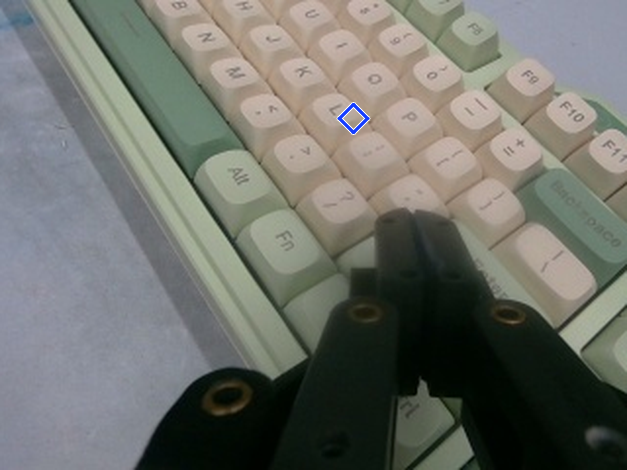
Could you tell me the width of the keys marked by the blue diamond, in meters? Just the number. 0.016
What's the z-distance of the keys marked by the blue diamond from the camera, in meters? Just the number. 0.131
